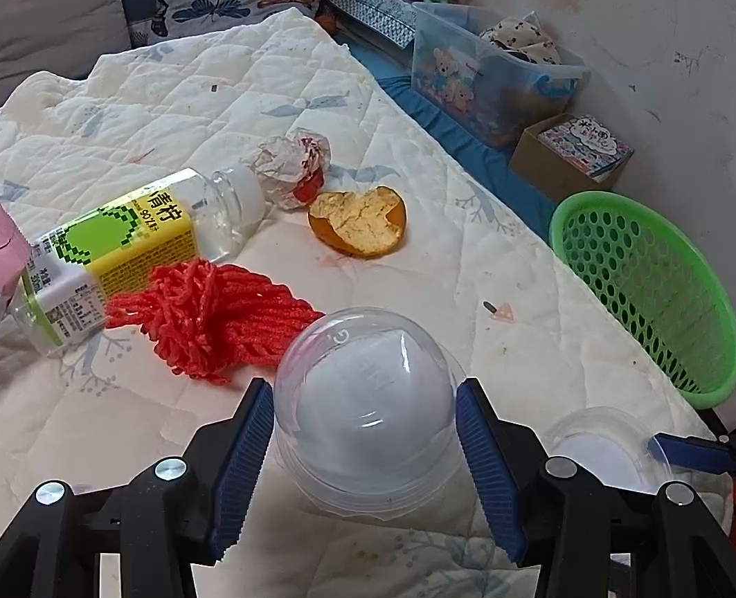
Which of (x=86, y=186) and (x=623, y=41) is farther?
(x=623, y=41)

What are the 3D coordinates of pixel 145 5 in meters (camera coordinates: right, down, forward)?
(-0.756, -0.992, 1.047)

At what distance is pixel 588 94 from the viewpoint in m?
0.919

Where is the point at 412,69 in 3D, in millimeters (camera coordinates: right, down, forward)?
(128, -647, 1079)

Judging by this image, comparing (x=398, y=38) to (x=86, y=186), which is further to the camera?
(x=398, y=38)

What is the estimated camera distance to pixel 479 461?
95mm

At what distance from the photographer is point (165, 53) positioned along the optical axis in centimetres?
39.8

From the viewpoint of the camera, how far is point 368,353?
124mm

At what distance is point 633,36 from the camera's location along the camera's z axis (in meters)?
0.734

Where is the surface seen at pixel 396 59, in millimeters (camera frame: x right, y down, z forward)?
(91, -743, 1174)

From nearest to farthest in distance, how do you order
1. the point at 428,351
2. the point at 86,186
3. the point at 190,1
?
1. the point at 428,351
2. the point at 86,186
3. the point at 190,1

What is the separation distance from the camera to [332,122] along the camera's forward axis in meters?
0.362

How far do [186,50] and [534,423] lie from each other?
508 millimetres

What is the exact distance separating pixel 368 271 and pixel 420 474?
158mm

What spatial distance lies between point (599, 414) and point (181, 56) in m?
0.528

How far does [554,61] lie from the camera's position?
84.5 centimetres

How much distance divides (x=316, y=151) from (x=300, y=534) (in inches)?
8.64

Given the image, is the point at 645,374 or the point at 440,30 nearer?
the point at 645,374

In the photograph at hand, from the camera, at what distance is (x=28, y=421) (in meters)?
0.165

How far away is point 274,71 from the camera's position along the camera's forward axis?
41.1 centimetres

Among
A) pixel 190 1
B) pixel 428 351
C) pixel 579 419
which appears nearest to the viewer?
pixel 428 351

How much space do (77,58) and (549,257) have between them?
142.9cm

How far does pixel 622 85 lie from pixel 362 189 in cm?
93.2
